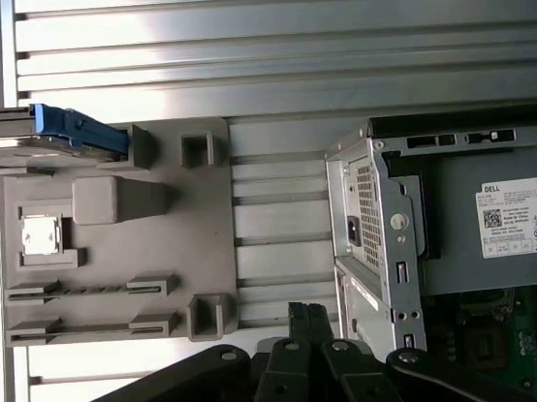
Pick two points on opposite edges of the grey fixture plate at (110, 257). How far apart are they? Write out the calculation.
True size: about 21.7 cm
Edge pixels: (6, 237), (233, 225)
Apparent size = sqrt((233 - 6)^2 + (237 - 225)^2) = 227 px
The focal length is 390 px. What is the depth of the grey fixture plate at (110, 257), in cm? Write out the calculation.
Depth = focal length * true size / apparent size = 390 * 21.7 / 227 = 37.3 cm
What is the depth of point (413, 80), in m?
0.38
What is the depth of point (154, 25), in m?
0.38
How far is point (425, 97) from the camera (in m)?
0.38
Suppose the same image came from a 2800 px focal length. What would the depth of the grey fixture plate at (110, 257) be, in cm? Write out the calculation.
Depth = focal length * true size / apparent size = 2800 * 21.7 / 227 = 267.7 cm
